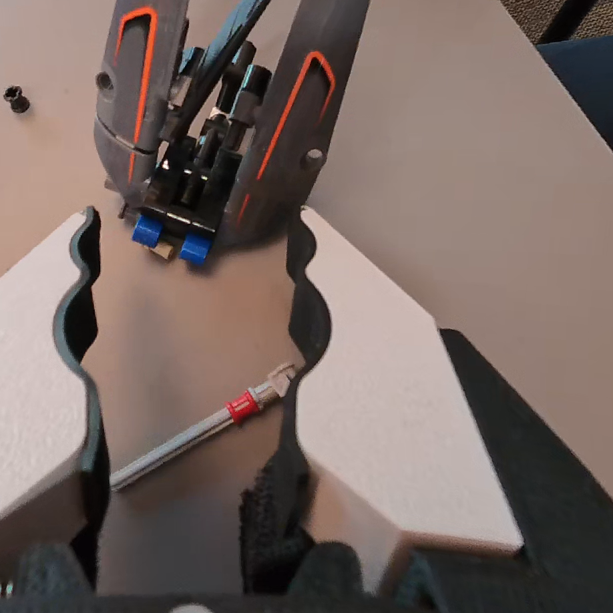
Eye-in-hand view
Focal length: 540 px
### Please determine how far apart the red bush at 242,408 and the point at 376,376 are. Measure in m. Number only.
0.076

### nearer the camera? the point at 374,89 or the red bush at 242,408
red bush at 242,408

### Give me the direct distance from the point at 13,275 to the point at 57,431. Measure in m. Number only.
0.041

### Let me know the depth of the point at 322,379. Measure in m. Number only.
0.085

### Looking at this photo, would you say the point at 275,611 is nearer to the camera than the point at 376,376? (yes/no)
Yes

### For this photo, is the point at 57,431 or the point at 13,275 closer to the camera?
point at 57,431

### Is the separation between the point at 11,438 and the camera under 0.028 m? (yes/no)
No

